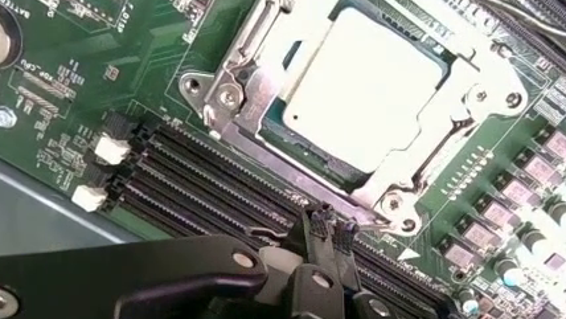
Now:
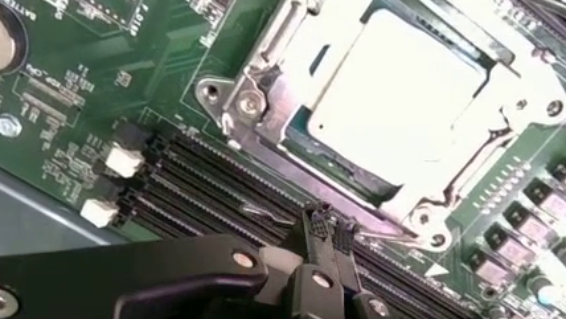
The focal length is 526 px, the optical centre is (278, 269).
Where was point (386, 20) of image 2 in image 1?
[353, 17]
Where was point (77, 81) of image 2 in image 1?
[68, 75]
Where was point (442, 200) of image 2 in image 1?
[410, 187]
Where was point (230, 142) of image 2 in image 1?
[211, 132]
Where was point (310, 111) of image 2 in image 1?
[284, 103]
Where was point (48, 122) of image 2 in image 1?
[41, 113]
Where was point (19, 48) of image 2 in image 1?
[14, 44]
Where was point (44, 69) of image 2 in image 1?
[37, 64]
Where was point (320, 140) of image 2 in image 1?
[295, 131]
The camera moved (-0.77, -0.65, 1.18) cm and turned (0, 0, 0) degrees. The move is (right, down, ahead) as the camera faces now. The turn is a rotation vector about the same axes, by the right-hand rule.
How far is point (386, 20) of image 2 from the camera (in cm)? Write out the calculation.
Same point in image 1: (353, 17)
Lens distortion: small
With the camera's turn undone = (353, 17) rotated by (0, 0, 0) degrees = (353, 17)
Parallax in x = 353 - 386 = -33 px
Pixels from centre = 353 - 278 = 75 px
Depth = (focal length * move right - pixels from centre * move ahead) / parallax = (526 * (-0.77) - 75 * 1.18) / (-33) = (-405.02 - 88.5) / (-33) = -493.52 / (-33) = 15.0 cm
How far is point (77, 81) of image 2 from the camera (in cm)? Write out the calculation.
Same point in image 1: (68, 75)
Lens distortion: small
With the camera's turn undone = (68, 75) rotated by (0, 0, 0) degrees = (68, 75)
Parallax in x = 68 - 77 = -9 px, too small to triangulate
Depth by eye ≈ 16.7 cm
